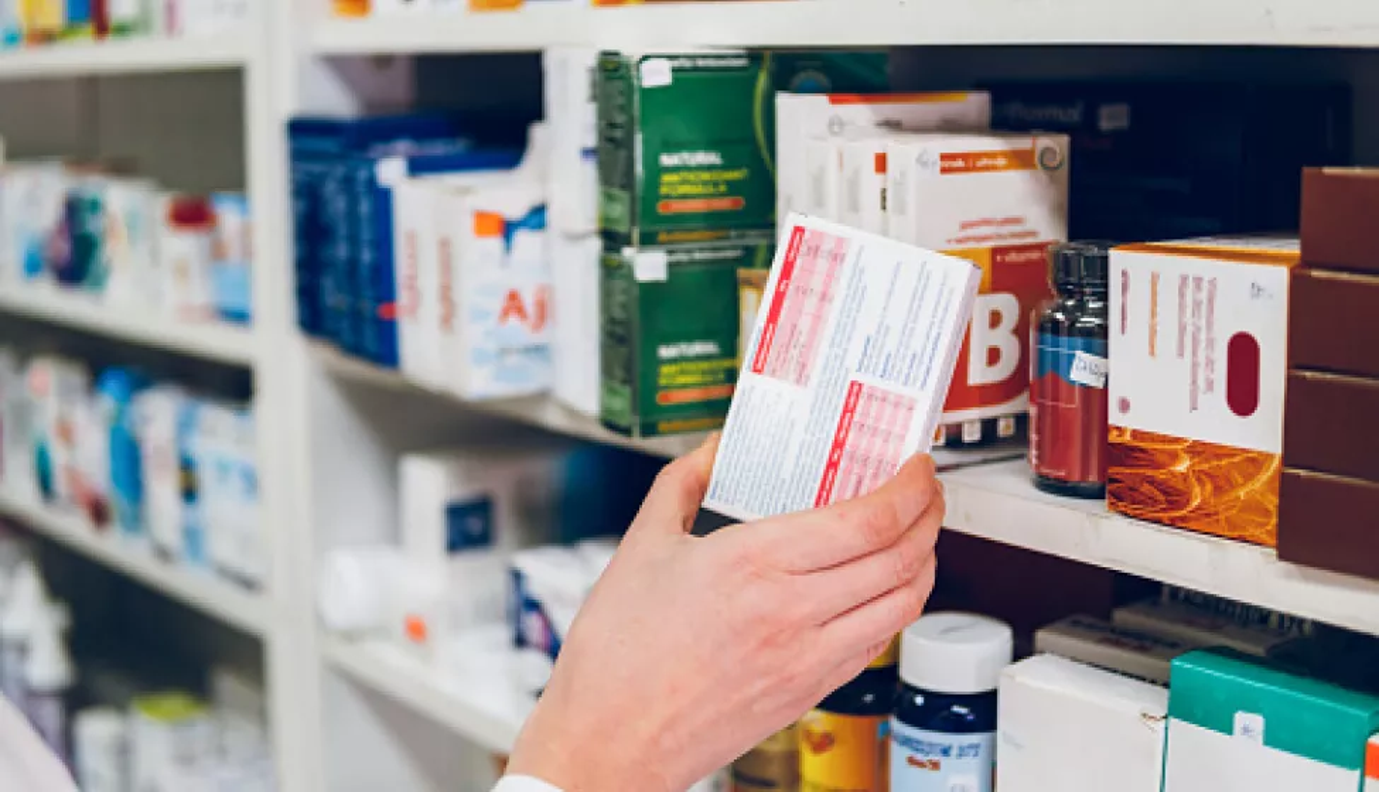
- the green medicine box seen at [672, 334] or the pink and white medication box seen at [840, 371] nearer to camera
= pink and white medication box
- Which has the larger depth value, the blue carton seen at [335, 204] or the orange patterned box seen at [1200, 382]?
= blue carton
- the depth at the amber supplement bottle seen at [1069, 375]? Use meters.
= 1.056
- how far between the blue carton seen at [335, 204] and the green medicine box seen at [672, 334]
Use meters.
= 0.324
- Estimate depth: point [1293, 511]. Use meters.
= 0.966
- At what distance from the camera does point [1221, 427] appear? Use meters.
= 0.998
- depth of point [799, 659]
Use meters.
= 1.008
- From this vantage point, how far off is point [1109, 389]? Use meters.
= 1.036
